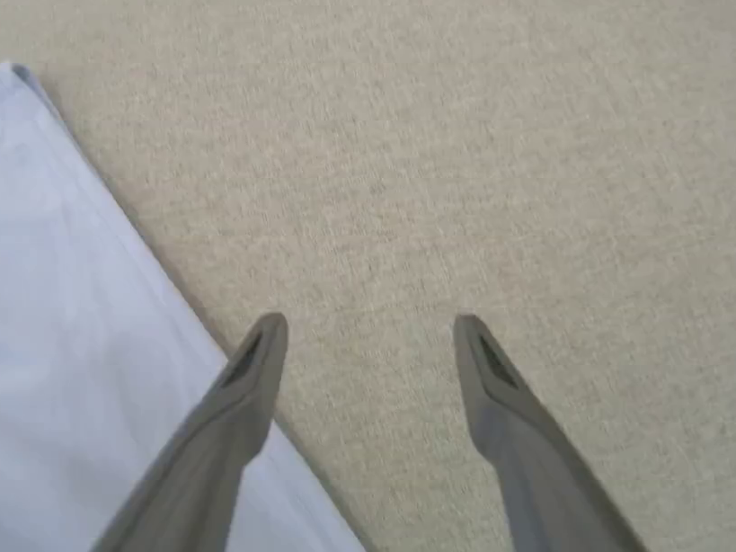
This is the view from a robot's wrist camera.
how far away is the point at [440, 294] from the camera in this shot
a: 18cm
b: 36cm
a

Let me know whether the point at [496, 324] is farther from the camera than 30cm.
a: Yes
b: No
b

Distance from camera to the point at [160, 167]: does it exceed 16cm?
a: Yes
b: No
a

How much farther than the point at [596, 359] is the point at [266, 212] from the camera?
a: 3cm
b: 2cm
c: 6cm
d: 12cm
a

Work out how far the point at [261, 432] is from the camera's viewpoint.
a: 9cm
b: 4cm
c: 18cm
a

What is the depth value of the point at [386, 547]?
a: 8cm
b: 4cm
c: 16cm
c

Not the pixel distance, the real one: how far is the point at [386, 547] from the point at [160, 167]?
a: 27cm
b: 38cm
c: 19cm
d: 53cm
c

